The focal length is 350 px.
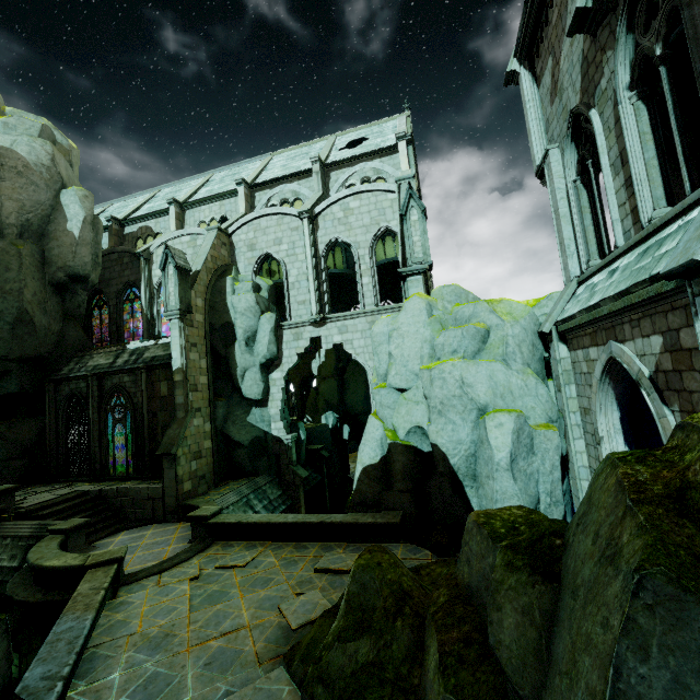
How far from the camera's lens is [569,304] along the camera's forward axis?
10.1m

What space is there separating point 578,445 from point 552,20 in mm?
12444

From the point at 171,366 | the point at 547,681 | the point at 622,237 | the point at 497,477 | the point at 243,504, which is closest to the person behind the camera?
the point at 547,681

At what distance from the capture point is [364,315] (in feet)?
63.1

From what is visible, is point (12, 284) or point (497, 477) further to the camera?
point (12, 284)

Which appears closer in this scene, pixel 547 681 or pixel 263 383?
pixel 547 681

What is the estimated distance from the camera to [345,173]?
79.2ft

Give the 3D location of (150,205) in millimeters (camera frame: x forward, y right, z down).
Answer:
(31016, -17689, -12842)

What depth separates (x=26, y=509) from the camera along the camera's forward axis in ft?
47.2

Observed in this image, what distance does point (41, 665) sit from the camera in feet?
20.8

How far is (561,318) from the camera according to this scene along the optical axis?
9906 mm

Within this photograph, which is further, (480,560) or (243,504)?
(243,504)

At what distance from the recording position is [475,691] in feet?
11.6

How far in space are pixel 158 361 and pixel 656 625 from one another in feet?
65.6

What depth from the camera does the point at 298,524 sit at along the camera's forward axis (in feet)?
39.4

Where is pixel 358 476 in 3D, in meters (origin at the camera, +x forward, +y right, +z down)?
(13.20, 0.31, 4.76)

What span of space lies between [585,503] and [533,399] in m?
7.51

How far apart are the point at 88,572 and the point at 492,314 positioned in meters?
14.2

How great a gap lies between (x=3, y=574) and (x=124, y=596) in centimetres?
706

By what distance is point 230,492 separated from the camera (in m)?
16.8

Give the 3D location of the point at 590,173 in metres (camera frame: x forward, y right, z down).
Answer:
(10.14, 6.96, -5.12)

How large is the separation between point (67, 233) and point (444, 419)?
76.5ft

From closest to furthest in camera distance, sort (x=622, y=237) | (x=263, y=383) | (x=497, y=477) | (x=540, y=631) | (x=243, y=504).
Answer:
1. (x=540, y=631)
2. (x=622, y=237)
3. (x=497, y=477)
4. (x=243, y=504)
5. (x=263, y=383)
